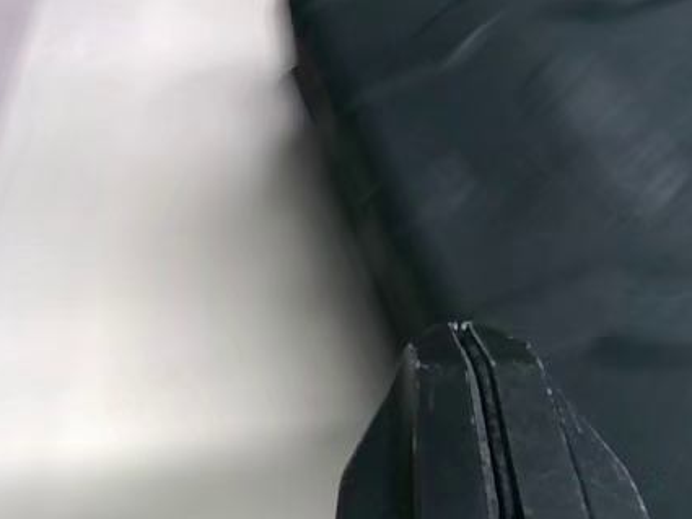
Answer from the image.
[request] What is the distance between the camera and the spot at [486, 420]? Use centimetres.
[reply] Roughly 6.7 centimetres.
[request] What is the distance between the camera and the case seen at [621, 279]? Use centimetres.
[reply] Roughly 14.0 centimetres.
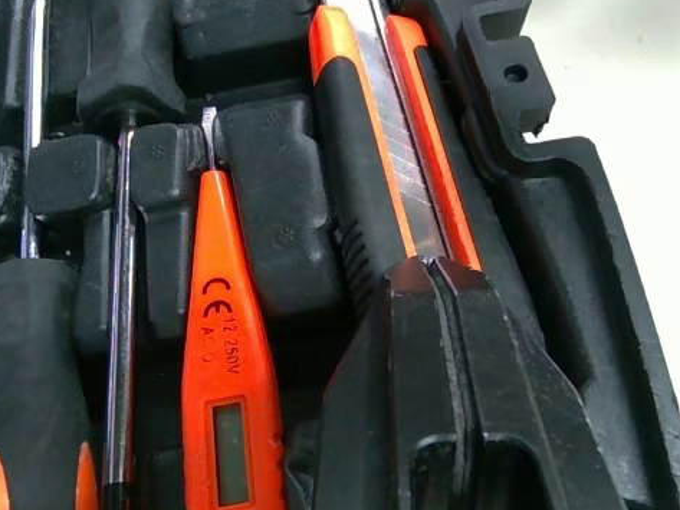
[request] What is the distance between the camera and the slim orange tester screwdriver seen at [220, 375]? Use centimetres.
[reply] Roughly 10.6 centimetres.
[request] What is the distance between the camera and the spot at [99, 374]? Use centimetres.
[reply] Roughly 11.6 centimetres.
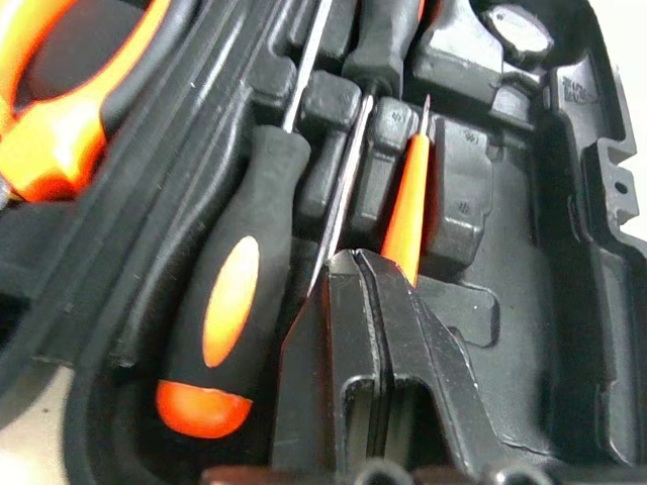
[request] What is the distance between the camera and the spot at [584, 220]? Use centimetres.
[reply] Roughly 13.1 centimetres.
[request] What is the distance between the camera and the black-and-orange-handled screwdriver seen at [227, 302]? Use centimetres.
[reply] Roughly 8.8 centimetres.
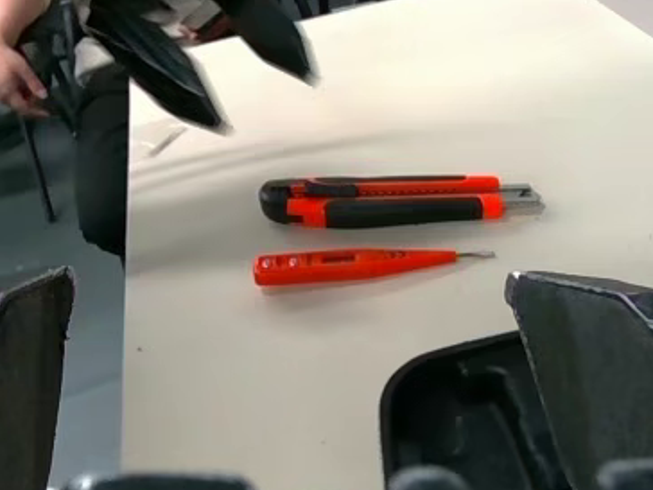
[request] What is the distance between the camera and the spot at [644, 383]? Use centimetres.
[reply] Roughly 7.5 centimetres.
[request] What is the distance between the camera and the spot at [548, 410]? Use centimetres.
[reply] Roughly 9.7 centimetres.
